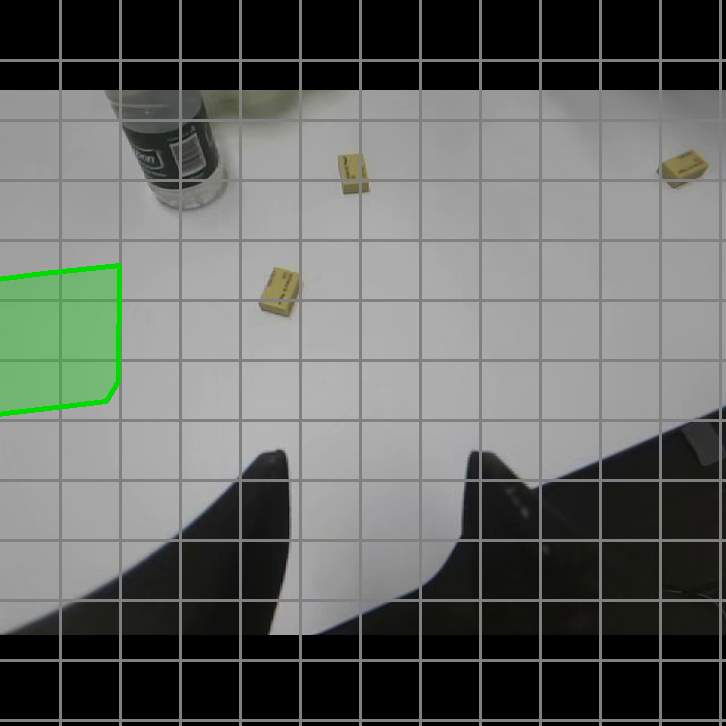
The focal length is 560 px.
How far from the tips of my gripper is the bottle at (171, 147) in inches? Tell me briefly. Around 13.5 inches to the bottle at (171, 147).
